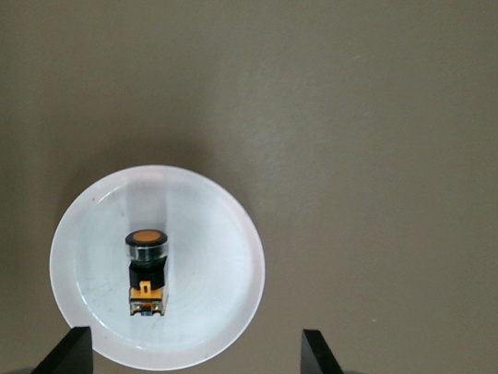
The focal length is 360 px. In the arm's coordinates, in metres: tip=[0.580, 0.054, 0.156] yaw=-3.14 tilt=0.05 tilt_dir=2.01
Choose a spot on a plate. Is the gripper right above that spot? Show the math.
Plate: pixel (213, 261)
Where the gripper would land: (205, 246)
Gap right in the image ~ 0.006 m
Gap up in the image ~ -0.014 m
Image right, in the arm's axes = (cos(yaw), sin(yaw)) = (cos(-3.14), sin(-3.14)) = (-1.000, -0.002)
Image up, in the arm's axes = (-sin(yaw), cos(yaw)) = (0.002, -1.000)
Move = gap right * image right + gap up * image up = 0.006 * (-1.000, -0.002) + (-0.014) * (0.002, -1.000) = (-0.006, 0.014) m
New position = tip + move = (0.580, 0.054) + (-0.006, 0.014) = (0.574, 0.068) m
Distance to move = sqrt((-0.006)**2 + 0.014**2) = 0.015 m
Lined up (within 0.02 m)? 0.015 < 0.02, so yes
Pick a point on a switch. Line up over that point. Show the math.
Switch: pixel (146, 261)
Where the gripper would land: (205, 246)
Gap right in the image ~ -0.047 m
Gap up in the image ~ -0.002 m
Image right, in the arm's axes = (cos(yaw), sin(yaw)) = (cos(-3.14), sin(-3.14)) = (-1.000, -0.002)
Image up, in the arm's axes = (-sin(yaw), cos(yaw)) = (0.002, -1.000)
Move = gap right * image right + gap up * image up = -0.047 * (-1.000, -0.002) + (-0.002) * (0.002, -1.000) = (0.047, 0.002) m
New position = tip + move = (0.580, 0.054) + (0.047, 0.002) = (0.627, 0.056) m
Distance to move = sqrt(0.047**2 + 0.002**2) = 0.047 m
Lined up before moving (within 0.02 m)? 0.047 >= 0.02, so no
